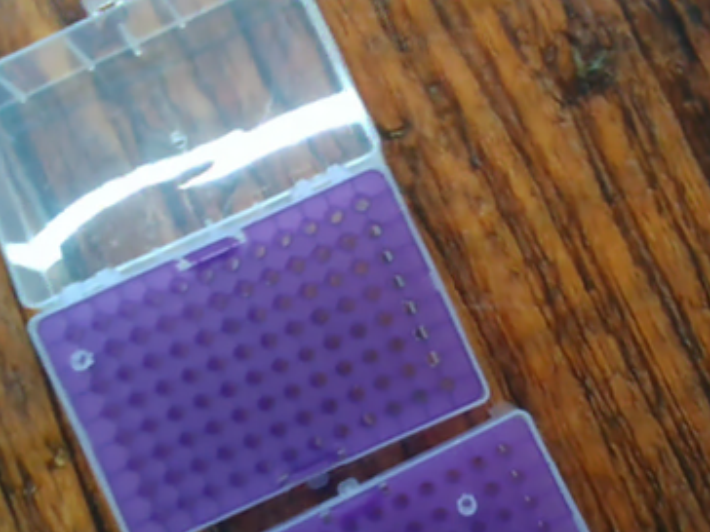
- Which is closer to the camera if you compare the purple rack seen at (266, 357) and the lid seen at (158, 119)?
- The purple rack
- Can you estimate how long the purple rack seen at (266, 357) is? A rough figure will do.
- 0.12 meters
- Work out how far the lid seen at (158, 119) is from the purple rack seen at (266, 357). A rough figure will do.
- 0.11 meters
